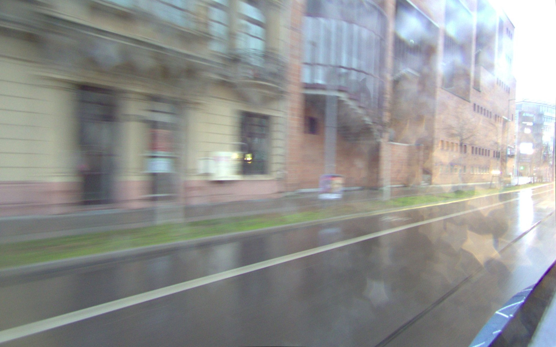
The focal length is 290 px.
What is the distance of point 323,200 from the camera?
34.9 ft

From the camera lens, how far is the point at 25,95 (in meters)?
7.18

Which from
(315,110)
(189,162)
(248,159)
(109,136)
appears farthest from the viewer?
(315,110)

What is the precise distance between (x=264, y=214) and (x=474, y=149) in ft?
102

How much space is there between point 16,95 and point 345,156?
1506cm

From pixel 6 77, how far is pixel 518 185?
129 ft

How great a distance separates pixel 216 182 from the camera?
10612 mm

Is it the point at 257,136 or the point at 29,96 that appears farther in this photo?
the point at 257,136

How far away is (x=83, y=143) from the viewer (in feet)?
27.6

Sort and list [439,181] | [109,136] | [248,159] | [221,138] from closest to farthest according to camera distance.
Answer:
[109,136]
[221,138]
[248,159]
[439,181]

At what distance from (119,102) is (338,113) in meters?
10.6

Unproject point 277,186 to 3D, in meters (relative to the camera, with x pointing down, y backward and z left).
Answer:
(0.70, -12.48, -0.13)

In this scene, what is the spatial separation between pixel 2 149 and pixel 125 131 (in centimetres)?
279

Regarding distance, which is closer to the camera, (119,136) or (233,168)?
(119,136)

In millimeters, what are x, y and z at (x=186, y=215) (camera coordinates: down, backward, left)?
(1199, -7863, 2407)

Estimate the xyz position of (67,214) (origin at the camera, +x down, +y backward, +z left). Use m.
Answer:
(1.11, -7.49, 5.40)

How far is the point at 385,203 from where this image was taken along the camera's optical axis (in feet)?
40.2

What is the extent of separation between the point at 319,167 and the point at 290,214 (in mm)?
7630

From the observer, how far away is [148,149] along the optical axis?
31.5 ft

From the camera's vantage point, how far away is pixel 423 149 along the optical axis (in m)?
24.6

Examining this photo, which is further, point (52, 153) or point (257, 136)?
point (257, 136)

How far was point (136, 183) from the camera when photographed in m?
8.65

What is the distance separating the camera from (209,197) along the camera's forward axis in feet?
34.1
